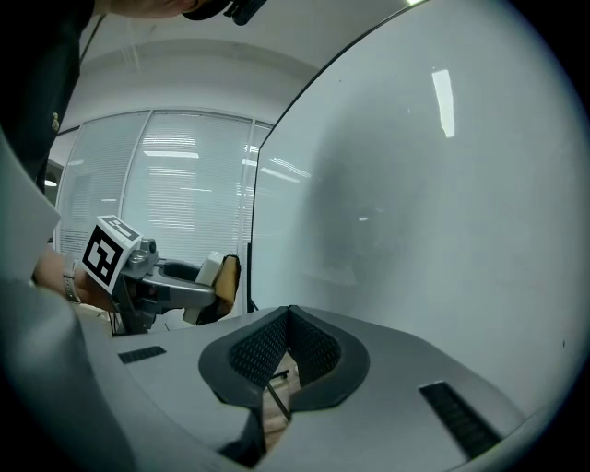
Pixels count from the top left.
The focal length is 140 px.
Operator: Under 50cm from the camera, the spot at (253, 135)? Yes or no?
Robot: no
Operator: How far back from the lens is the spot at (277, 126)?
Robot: 57.5cm
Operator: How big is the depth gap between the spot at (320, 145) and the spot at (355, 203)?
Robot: 8.2cm
